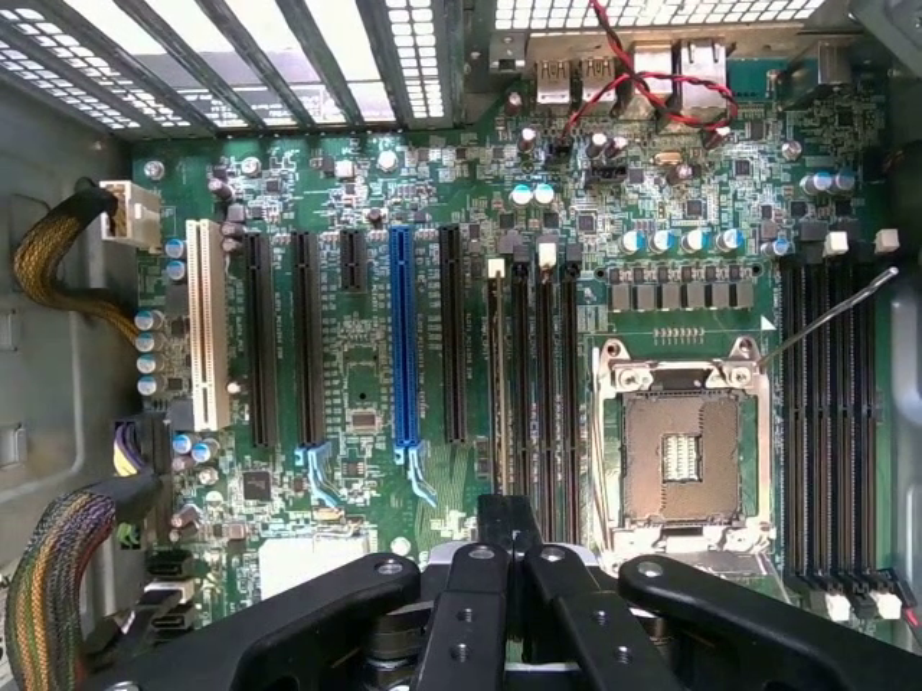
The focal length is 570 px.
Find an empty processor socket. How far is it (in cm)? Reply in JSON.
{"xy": [680, 458], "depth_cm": 24.2}
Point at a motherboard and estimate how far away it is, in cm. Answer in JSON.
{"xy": [360, 317], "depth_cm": 24.3}
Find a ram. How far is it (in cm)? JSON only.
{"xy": [545, 389], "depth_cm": 23.8}
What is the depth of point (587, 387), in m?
0.241
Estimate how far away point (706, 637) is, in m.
0.094
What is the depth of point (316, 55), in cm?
17.6
